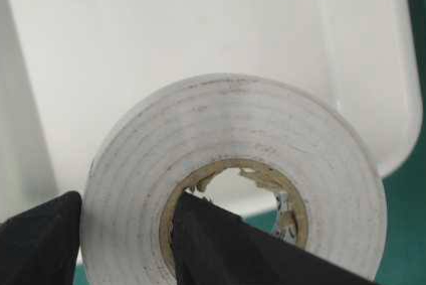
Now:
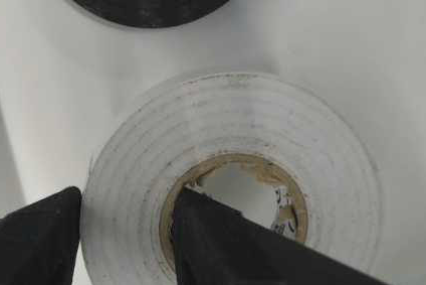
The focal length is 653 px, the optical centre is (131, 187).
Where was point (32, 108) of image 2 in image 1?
[32, 20]
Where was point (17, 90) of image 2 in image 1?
[23, 9]
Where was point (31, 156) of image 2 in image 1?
[32, 50]
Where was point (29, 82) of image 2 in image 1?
[30, 4]
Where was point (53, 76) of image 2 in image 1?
[45, 1]
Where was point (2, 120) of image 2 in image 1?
[15, 27]
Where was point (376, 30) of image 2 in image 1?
out of view
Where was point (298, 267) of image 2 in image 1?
on the gripper
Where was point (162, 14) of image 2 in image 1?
out of view
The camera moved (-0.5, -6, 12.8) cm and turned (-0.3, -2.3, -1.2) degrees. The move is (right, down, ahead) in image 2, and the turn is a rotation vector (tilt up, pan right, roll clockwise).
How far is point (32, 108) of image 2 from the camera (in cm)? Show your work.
Same point in image 1: (32, 20)
Lens distortion: small
With the camera's turn undone = (32, 20) rotated by (0.3, 2.3, 1.2) degrees = (62, 15)
Parallax in y = 15 − 108 = -93 px
Pixels from centre = 15 − 187 = -172 px
Depth = (focal length × move down − pixels from centre × move ahead) ÷ parallax = (653 × (-6) − (-172) × 12.8) ÷ (-93) = (-3918 − (-2201.6)) ÷ (-93) = -1716.4 ÷ (-93) = 18.5 cm
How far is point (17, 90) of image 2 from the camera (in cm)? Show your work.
Same point in image 1: (23, 9)
Lens distortion: small
With the camera's turn undone = (23, 9) rotated by (0.3, 2.3, 1.2) degrees = (53, 4)
Parallax in y = 4 − 90 = -86 px
Pixels from centre = 4 − 187 = -183 px
Depth = (focal length × move down − pixels from centre × move ahead) ÷ parallax = (653 × (-6) − (-183) × 12.8) ÷ (-86) = (-3918 − (-2342.4)) ÷ (-86) = -1575.6 ÷ (-86) = 18.3 cm
